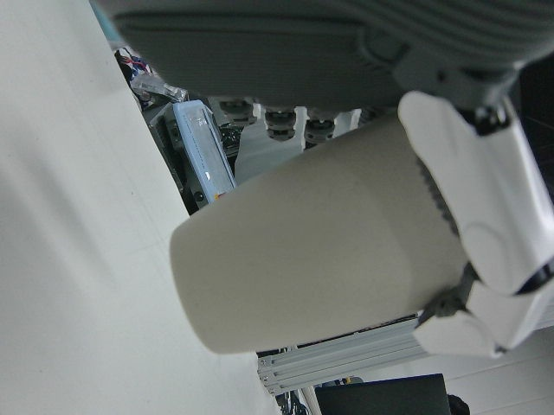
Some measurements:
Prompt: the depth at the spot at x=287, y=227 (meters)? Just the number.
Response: 0.117

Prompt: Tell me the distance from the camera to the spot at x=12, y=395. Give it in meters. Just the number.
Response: 0.218

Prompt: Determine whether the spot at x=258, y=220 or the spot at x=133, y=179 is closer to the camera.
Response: spot at x=258, y=220

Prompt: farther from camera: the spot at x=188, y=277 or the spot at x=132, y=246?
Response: spot at x=132, y=246

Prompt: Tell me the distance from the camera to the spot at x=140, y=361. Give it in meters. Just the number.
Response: 0.347

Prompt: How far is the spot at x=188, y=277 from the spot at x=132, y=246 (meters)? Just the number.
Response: 0.286

